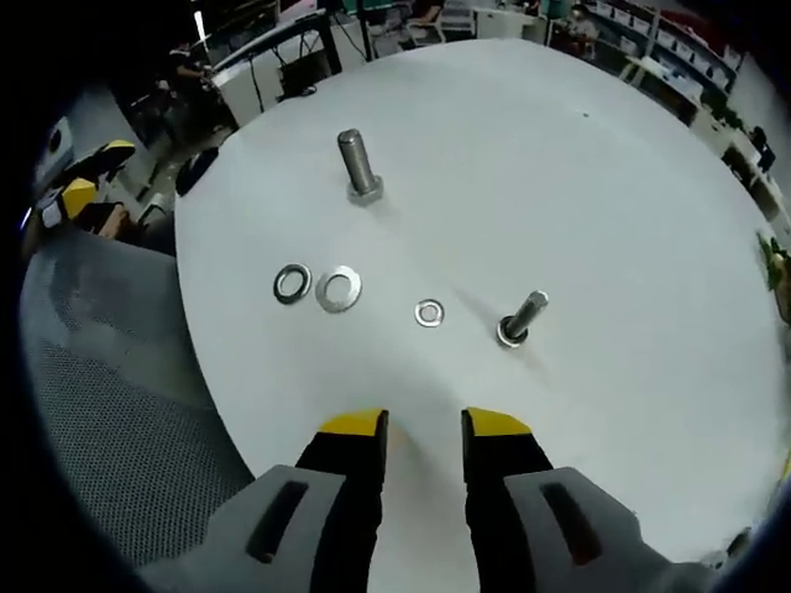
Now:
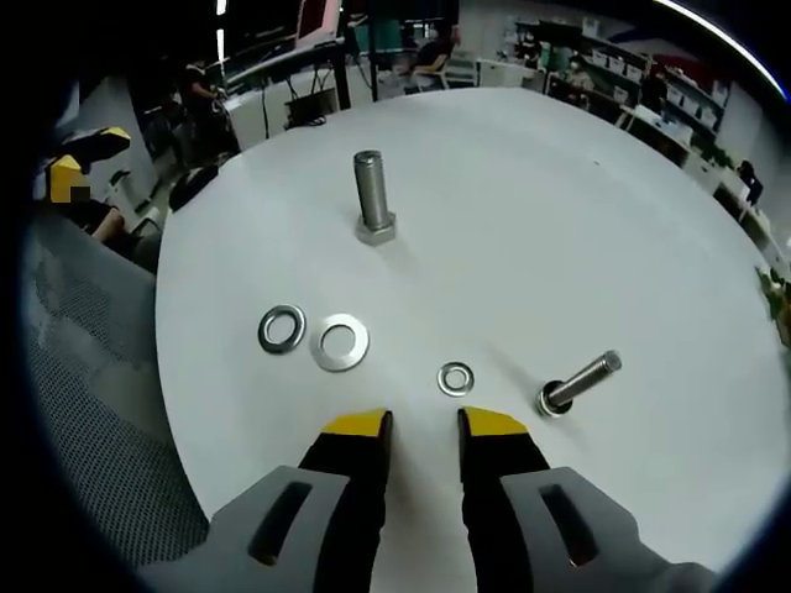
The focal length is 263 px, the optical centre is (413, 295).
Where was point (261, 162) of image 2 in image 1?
[258, 139]
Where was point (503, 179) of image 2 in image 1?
[484, 136]
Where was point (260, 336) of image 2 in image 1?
[274, 291]
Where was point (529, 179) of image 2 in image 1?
[510, 135]
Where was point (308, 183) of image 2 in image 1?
[304, 154]
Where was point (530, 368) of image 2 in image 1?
[494, 305]
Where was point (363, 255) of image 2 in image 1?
[355, 214]
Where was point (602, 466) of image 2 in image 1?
[562, 398]
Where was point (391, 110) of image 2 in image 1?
[381, 73]
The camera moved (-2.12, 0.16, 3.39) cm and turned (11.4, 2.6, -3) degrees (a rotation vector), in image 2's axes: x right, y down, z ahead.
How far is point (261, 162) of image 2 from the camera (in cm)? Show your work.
Match in image 1: (258, 139)
Lens distortion: too large to triangulate
Estimated depth ~ 32.8 cm
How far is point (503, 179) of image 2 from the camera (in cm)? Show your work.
Match in image 1: (484, 136)
Lens distortion: too large to triangulate
Estimated depth ~ 25.2 cm
